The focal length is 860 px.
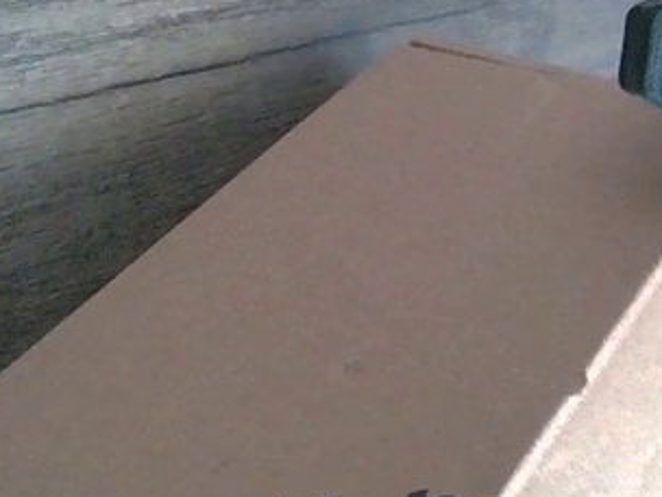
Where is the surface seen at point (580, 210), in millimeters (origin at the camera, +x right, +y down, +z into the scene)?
(43, -7, 145)

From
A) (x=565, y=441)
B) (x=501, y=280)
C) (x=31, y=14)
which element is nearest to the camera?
(x=565, y=441)

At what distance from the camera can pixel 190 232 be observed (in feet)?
0.574

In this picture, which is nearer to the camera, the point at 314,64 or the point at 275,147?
the point at 275,147

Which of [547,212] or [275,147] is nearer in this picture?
[547,212]

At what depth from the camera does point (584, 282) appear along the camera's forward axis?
0.132 meters

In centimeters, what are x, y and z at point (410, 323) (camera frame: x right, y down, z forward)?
(1.3, 1.2, 13.5)

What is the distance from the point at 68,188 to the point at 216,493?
0.280 feet

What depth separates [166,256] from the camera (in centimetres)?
17.1

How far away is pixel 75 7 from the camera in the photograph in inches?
7.05

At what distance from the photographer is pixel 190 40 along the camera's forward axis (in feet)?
0.646

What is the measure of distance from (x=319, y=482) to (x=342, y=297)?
0.121ft

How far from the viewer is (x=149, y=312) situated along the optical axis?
0.517 ft

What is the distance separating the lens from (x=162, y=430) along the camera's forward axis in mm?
132

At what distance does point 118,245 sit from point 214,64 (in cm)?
4.8

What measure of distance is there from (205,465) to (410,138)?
8.5 centimetres

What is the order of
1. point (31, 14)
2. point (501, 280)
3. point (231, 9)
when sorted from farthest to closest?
point (231, 9) → point (31, 14) → point (501, 280)

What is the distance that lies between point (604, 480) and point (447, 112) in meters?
0.092

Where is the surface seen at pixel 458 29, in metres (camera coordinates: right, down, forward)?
(0.038, -0.066, 0.254)

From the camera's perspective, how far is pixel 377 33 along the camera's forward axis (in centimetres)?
23.3

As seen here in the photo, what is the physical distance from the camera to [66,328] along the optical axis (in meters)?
0.163

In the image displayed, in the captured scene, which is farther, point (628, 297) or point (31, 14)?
point (31, 14)
